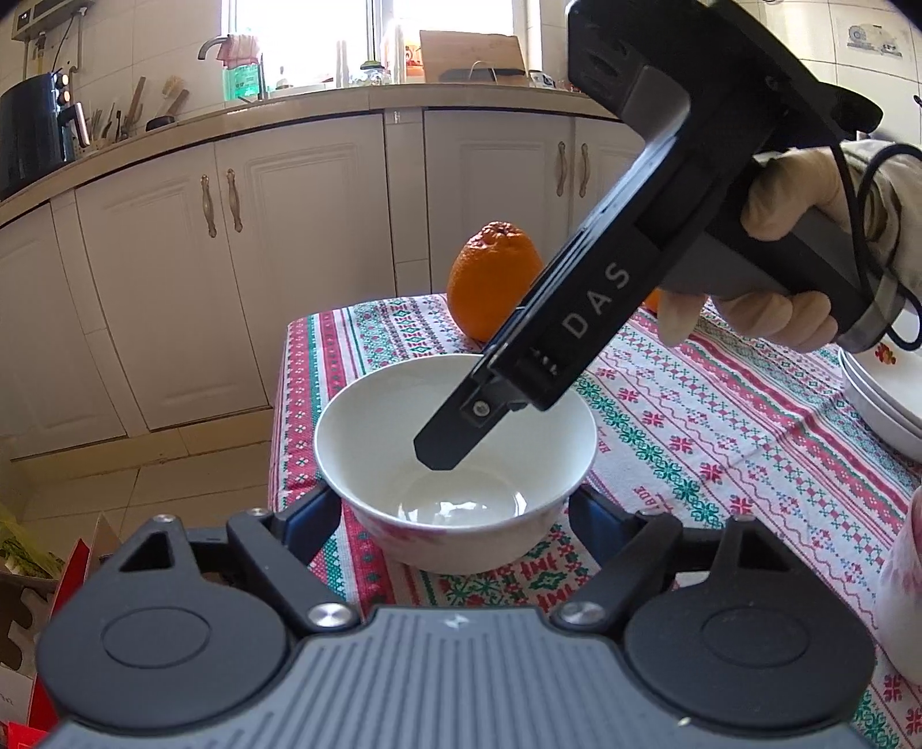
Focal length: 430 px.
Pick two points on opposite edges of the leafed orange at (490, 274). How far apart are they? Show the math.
Physical size ≈ 8.5 cm
Edge pixels: (455, 321), (523, 232)
Size in the image = √((523 − 455)² + (321 − 232)²) = 112 px
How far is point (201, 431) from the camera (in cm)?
101.4
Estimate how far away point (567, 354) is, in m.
0.097
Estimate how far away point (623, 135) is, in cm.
93.8
